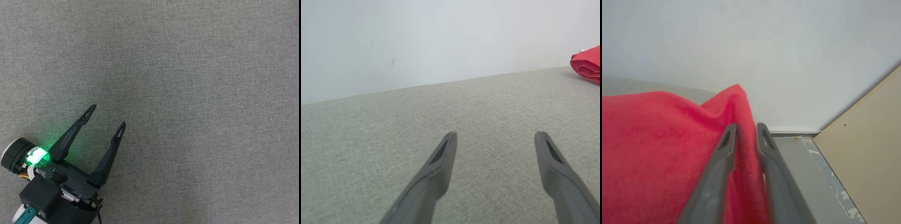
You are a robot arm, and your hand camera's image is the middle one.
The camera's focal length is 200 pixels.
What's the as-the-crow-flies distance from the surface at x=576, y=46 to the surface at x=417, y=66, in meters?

0.558

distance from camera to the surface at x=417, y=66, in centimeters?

45.0

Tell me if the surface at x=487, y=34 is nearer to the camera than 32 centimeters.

no

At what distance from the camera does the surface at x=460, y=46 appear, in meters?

0.471

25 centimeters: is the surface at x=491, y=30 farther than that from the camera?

yes

